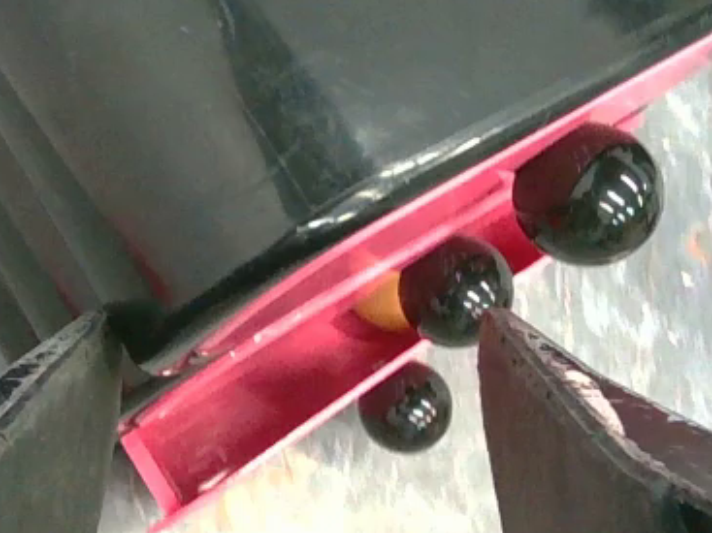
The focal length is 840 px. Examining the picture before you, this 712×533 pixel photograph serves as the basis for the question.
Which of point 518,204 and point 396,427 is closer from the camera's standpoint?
point 518,204

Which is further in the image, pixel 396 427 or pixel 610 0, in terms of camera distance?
pixel 396 427

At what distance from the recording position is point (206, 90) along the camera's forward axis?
122 millimetres

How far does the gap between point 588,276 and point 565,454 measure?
28.6 centimetres

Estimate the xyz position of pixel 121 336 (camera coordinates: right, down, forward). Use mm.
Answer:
(-37, 11, 130)

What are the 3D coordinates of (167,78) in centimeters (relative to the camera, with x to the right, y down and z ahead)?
(-2.8, -2.8, 12.2)

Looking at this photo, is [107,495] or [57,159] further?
[107,495]

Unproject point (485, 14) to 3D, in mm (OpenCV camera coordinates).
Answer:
(22, -43, 142)

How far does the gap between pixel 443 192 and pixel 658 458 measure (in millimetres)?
62

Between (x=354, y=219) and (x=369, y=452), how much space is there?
197 mm

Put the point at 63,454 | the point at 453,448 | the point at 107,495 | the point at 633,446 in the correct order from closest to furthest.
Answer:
the point at 633,446 < the point at 63,454 < the point at 107,495 < the point at 453,448

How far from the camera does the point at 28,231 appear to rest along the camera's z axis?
0.471 ft

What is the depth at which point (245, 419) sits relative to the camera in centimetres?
24.0

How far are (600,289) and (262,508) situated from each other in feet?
0.593

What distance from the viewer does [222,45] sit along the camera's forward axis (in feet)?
0.406

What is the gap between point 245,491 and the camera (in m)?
0.282

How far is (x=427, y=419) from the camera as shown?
0.271 m

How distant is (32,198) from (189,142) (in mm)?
36

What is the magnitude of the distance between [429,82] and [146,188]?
0.155 ft

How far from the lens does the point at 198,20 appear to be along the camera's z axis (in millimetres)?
124

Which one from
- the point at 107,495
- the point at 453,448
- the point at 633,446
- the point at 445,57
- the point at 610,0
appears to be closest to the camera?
the point at 633,446

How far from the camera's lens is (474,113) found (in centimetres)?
13.4

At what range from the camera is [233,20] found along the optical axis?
0.125 m
